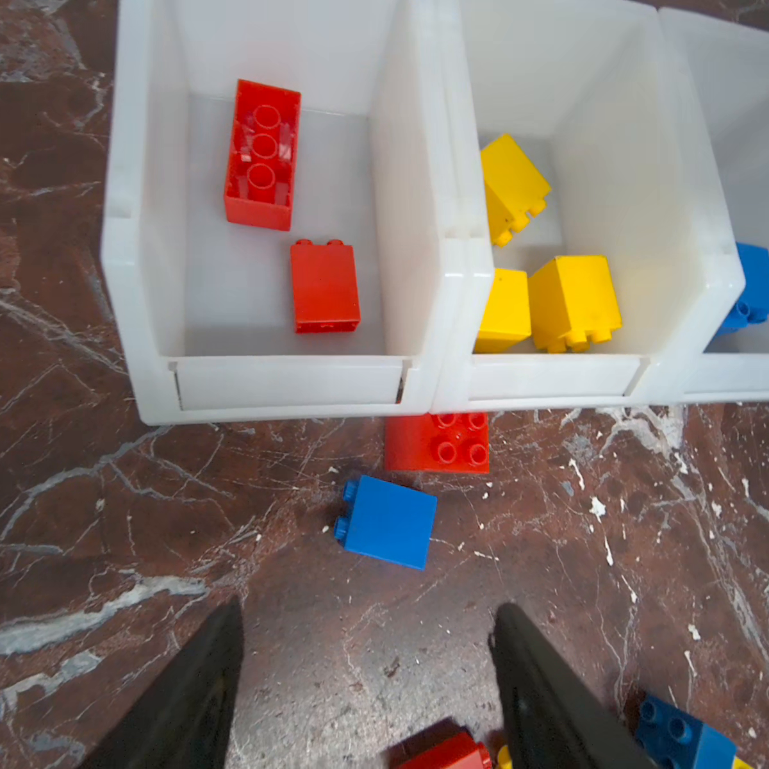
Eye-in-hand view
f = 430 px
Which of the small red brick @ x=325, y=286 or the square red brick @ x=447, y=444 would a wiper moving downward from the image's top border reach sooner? The small red brick.
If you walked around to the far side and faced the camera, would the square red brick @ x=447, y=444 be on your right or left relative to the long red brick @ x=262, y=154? Left.
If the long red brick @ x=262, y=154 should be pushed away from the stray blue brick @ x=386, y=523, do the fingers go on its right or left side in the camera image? Right.
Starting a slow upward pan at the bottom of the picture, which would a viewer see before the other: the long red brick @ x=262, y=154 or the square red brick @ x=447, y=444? The square red brick.
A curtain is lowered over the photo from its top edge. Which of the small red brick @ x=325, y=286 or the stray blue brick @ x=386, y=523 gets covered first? The small red brick.
